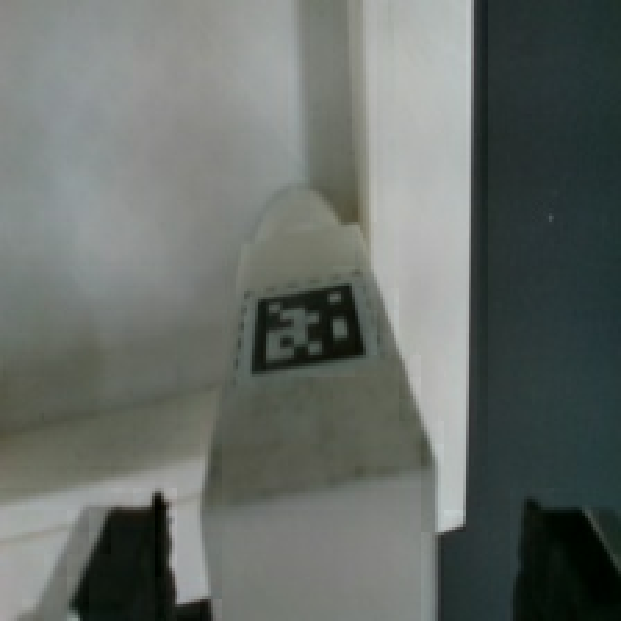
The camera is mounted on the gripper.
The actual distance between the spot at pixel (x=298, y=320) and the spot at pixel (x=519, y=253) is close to 101 mm.
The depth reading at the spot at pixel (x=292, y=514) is 58 mm.
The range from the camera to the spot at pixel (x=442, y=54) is 110 mm.
